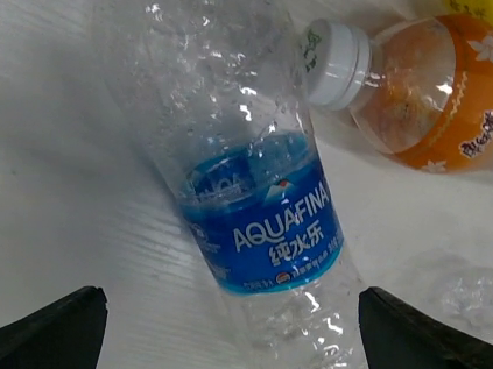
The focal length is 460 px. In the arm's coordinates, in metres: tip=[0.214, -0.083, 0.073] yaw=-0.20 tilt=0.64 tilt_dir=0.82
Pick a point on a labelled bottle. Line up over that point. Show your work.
Labelled bottle: at (450, 94)
Going straight down, the gripper lands at: (208, 265)
Gap right in the picture ≈ 0.088 m
Gap up in the picture ≈ 0.061 m
Picture right, in the arm's axes = (cos(yaw), sin(yaw)) = (cos(-0.20), sin(-0.20)) = (0.980, -0.199)
Picture up, in the arm's axes = (-sin(yaw), cos(yaw)) = (0.199, 0.980)
Move = gap right · picture right + gap up · picture up = 0.088 · (0.980, -0.199) + 0.061 · (0.199, 0.980) = (0.098, 0.042) m
Target = tip + move = (0.214, -0.083) + (0.098, 0.042) = (0.312, -0.041) m
Distance to move = √(0.098² + 0.042²) = 0.107 m
Lined up already (within 0.02 m)? 0.107 ≥ 0.02, so no
